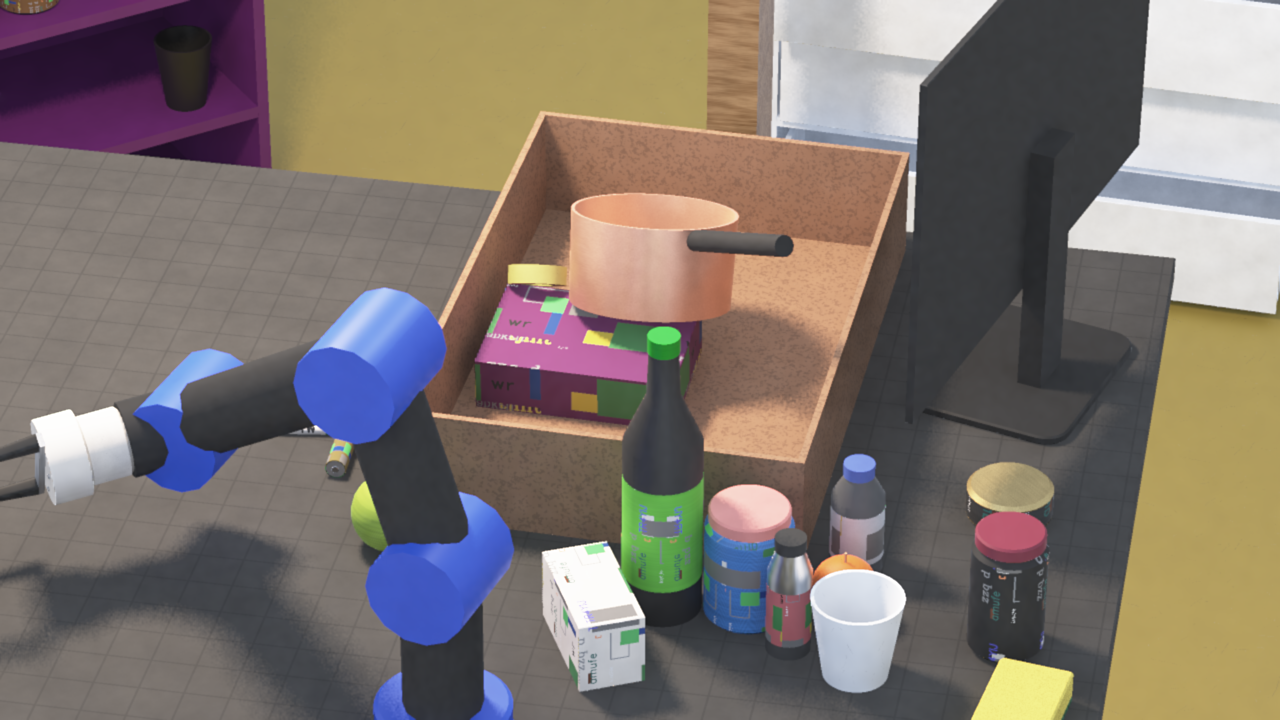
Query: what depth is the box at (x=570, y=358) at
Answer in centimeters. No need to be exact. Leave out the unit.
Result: 453
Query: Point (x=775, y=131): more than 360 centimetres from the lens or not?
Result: yes
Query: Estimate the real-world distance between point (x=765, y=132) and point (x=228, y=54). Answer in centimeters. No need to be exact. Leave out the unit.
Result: 81
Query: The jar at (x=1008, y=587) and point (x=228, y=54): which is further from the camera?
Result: point (x=228, y=54)
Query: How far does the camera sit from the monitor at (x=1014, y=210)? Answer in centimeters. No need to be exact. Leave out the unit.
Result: 445
